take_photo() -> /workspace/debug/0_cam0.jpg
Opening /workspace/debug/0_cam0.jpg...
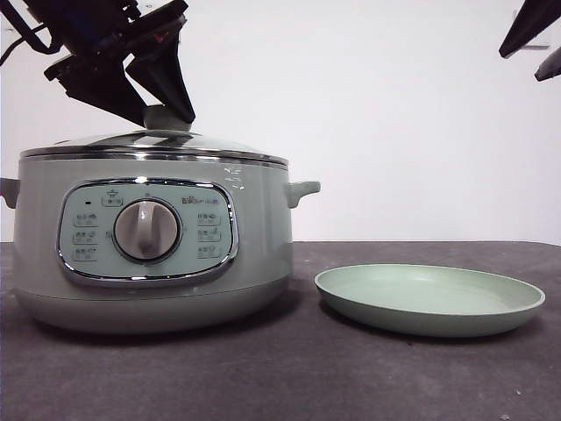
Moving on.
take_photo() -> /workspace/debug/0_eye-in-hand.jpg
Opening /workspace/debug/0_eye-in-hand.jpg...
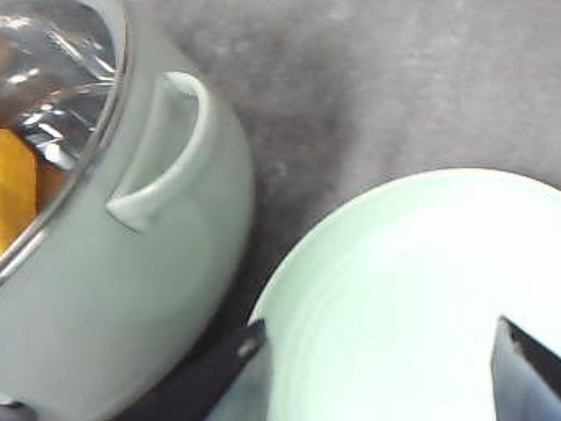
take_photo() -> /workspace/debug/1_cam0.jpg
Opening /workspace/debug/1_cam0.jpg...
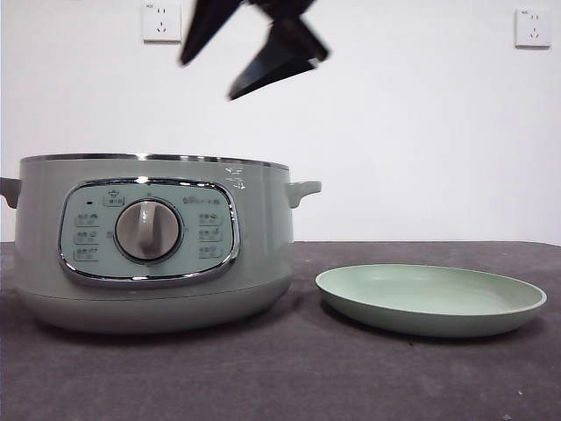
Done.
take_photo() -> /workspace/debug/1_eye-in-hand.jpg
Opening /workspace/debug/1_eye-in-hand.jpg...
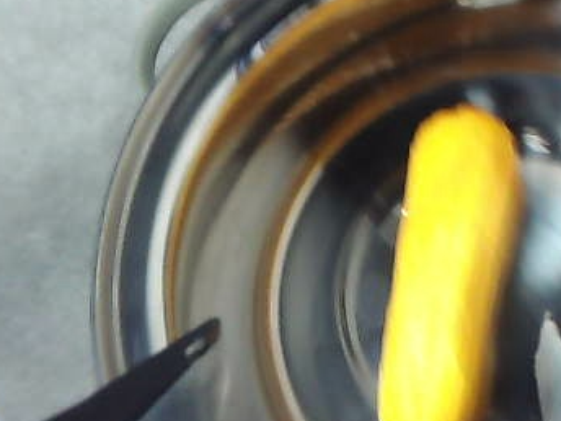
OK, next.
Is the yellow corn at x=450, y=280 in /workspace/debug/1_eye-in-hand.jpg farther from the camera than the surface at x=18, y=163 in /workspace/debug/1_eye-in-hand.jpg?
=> No.
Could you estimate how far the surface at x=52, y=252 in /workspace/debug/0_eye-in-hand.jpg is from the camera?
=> I'd say 31.3 centimeters.
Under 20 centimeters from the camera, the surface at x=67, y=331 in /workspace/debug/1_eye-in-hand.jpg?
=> No.
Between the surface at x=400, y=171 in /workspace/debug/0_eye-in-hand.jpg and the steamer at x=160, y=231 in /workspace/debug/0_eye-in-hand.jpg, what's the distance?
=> I'd say 14.2 centimeters.
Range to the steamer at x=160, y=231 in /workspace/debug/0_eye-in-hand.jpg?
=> The depth is 34.6 centimeters.
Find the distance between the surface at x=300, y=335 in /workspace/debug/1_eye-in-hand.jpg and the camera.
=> I'd estimate 31.4 centimeters.
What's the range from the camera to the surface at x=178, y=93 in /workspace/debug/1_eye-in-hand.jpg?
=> Somewhere near 27.7 centimeters.
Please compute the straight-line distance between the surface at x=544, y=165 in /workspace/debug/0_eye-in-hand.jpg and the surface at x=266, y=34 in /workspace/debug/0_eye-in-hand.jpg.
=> Straight line: 23.1 centimeters.
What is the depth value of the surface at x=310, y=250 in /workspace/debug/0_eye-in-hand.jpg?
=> Estimated at 38.6 centimeters.
